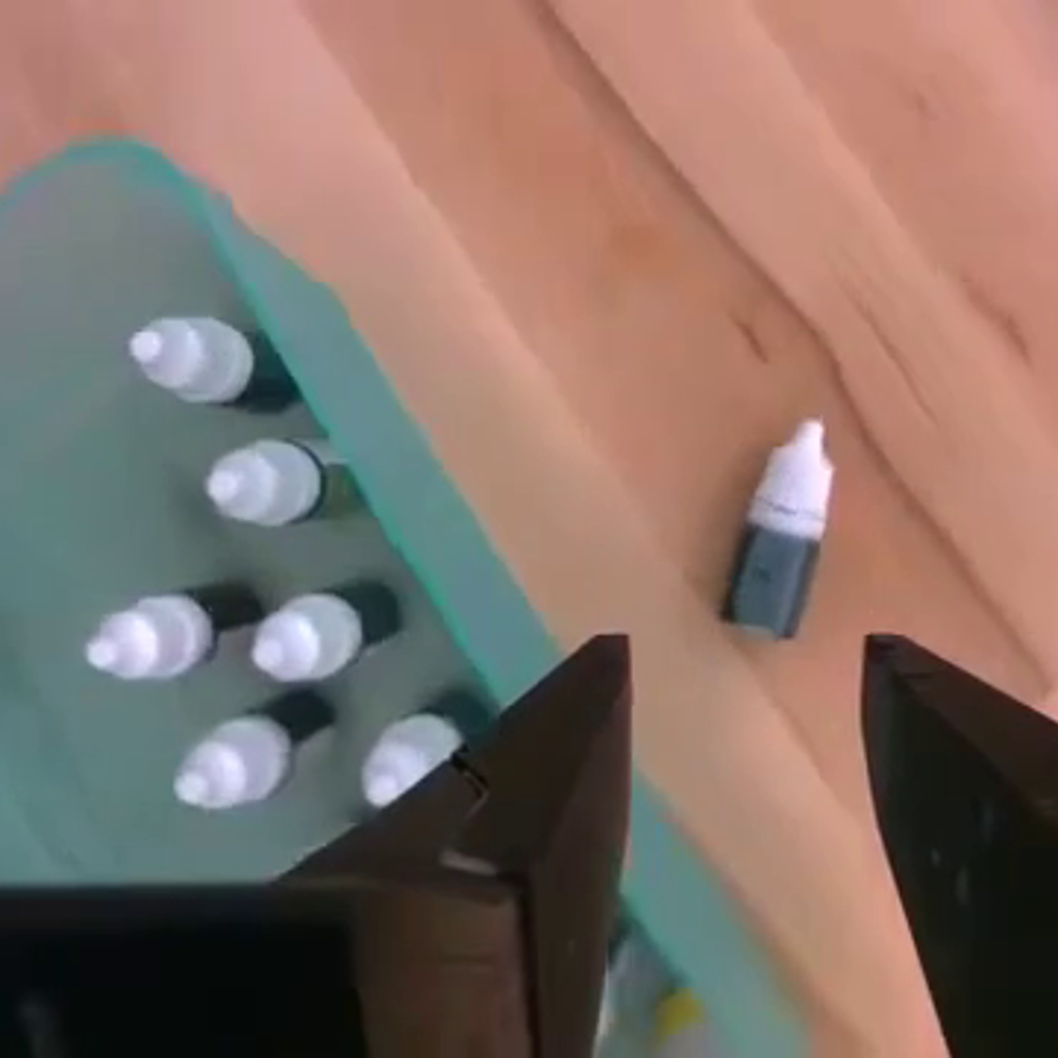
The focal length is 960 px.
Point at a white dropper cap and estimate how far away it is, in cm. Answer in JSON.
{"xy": [800, 471], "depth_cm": 21.0}
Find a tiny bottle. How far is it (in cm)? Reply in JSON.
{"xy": [154, 642], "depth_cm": 19.8}
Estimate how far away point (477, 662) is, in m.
0.233
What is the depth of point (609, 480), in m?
0.229
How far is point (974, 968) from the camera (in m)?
0.079
